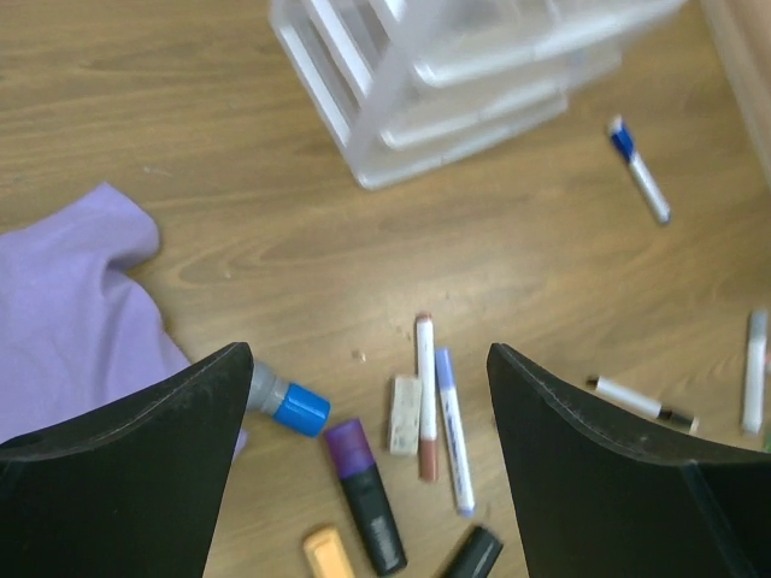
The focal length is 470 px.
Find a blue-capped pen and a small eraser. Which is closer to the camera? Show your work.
Blue-capped pen: pixel (619, 133), depth ≈ 45.8 cm
Small eraser: pixel (405, 408), depth ≈ 33.9 cm
Comparison: 33.9 < 45.8
Closer: small eraser
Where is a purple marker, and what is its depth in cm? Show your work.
Pixel: (357, 472)
Endpoints: (349, 504), (384, 492)
Size in the image = √((384 − 349)² + (504 − 492)²) = 37 px
Real size ≈ 2.5 cm
Depth = focal length × real size / size in the image = 470 × 2.5 / 37 = 31.8 cm
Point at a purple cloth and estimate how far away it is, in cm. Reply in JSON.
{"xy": [84, 340], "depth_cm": 25.7}
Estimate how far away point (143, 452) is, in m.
0.086
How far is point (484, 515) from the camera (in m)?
0.351
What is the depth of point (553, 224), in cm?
42.6
